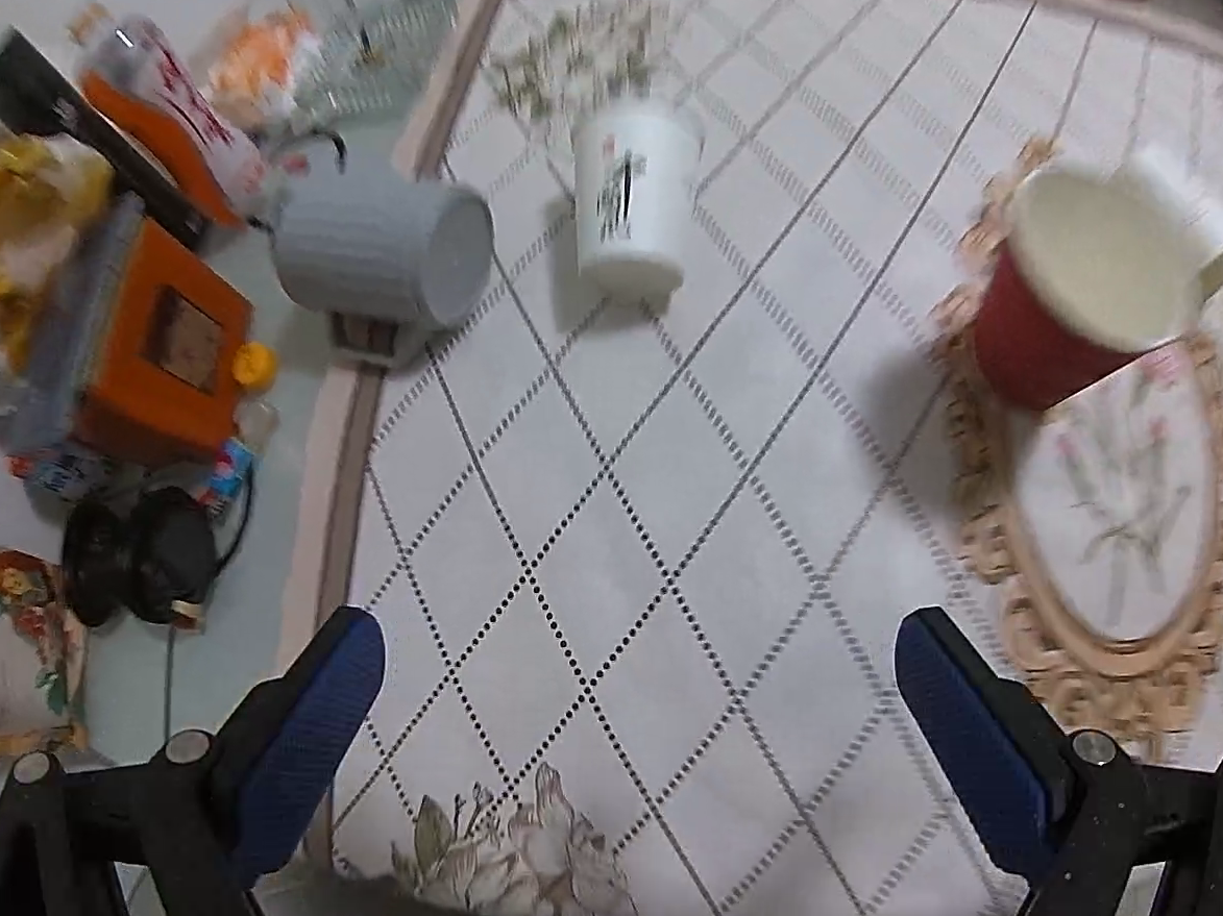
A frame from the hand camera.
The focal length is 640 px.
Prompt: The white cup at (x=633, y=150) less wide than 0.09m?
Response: Yes.

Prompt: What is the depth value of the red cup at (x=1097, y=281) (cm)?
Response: Its depth is about 19.6cm.

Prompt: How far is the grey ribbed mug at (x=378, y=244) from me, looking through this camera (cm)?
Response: The depth is 28.4cm.

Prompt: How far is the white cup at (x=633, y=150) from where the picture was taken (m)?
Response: Looks like 0.292m.

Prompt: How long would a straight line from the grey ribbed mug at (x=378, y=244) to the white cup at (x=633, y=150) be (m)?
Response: It comes to 0.132m.

